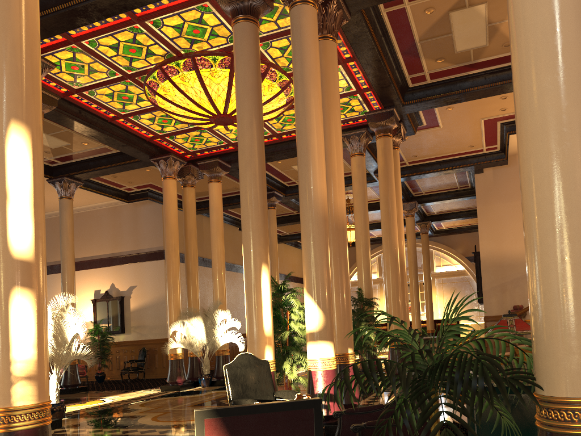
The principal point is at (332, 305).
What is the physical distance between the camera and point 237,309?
2127cm

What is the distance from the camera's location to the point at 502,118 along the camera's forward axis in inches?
485

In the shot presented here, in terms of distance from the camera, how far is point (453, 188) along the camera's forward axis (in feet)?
60.4

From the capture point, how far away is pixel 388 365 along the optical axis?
7.45 feet

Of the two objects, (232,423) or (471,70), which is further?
(471,70)

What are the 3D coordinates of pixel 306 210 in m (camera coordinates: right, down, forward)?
(-0.30, -1.17, 6.06)

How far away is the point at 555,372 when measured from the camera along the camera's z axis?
201 cm

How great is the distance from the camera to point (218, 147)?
12.8 meters

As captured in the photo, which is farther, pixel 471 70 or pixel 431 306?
pixel 431 306

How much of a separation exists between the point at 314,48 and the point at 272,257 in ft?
33.6

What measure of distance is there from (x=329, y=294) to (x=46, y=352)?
343cm

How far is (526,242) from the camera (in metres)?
2.16

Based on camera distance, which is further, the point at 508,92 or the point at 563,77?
the point at 508,92

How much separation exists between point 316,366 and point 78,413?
19.2 ft

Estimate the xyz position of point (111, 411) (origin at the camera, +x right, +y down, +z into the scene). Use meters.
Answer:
(-4.03, 1.97, 9.20)

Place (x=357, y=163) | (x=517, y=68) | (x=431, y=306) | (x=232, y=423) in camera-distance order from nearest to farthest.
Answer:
(x=517, y=68) < (x=232, y=423) < (x=357, y=163) < (x=431, y=306)

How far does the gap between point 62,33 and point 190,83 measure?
2147mm

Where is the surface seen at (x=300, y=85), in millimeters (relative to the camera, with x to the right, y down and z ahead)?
(-390, -2734, 6121)

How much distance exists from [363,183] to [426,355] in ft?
32.7

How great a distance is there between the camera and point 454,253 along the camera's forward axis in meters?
26.6

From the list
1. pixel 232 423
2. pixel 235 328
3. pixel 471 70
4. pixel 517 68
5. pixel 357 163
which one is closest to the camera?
pixel 517 68

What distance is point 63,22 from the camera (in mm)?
7059

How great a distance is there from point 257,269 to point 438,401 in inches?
146
